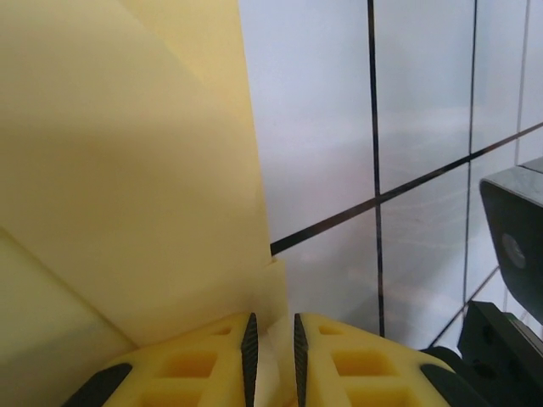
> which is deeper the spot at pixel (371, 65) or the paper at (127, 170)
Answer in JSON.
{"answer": "spot at pixel (371, 65)"}
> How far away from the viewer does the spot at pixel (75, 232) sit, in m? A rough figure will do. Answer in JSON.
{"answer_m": 0.06}
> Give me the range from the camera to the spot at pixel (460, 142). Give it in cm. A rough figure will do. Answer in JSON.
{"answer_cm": 18}
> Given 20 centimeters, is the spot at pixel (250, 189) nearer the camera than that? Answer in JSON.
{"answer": true}
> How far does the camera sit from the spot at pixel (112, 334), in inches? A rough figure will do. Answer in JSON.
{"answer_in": 3}
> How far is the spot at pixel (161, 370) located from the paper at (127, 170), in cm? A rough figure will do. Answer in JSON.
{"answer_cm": 4}
